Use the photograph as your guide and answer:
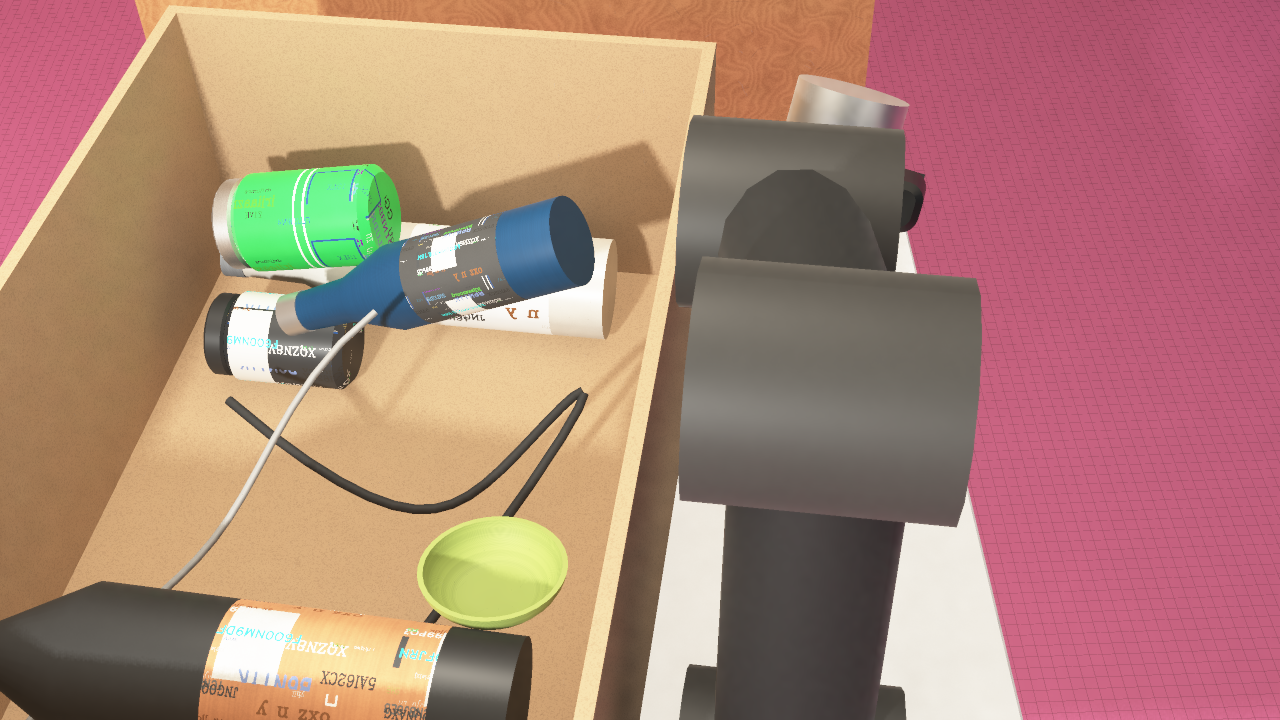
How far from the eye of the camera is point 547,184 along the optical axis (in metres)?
1.162

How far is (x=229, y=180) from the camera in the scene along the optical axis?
3.636ft

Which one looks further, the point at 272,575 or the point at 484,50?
the point at 484,50

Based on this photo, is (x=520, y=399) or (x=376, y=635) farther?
(x=520, y=399)

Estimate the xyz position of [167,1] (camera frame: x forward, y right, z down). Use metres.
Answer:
(1.404, -0.438, -0.332)

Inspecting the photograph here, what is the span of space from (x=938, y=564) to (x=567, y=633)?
0.253m

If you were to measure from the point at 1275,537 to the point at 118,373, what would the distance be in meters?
1.350

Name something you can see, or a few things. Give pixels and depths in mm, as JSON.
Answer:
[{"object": "bowl", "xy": [492, 572], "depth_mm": 847}]

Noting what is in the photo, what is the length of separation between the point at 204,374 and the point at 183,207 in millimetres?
126

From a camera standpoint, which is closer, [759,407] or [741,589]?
[759,407]

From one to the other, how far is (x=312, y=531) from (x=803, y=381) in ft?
1.784

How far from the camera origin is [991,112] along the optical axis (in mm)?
2379

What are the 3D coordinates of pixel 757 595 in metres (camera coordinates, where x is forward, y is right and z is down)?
(0.672, 0.052, 0.105)

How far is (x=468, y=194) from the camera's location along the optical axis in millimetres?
1180

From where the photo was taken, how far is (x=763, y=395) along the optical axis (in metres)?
0.590

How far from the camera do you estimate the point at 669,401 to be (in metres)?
0.941

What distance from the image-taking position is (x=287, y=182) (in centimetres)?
108.2

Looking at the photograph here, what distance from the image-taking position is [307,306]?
3.449 ft
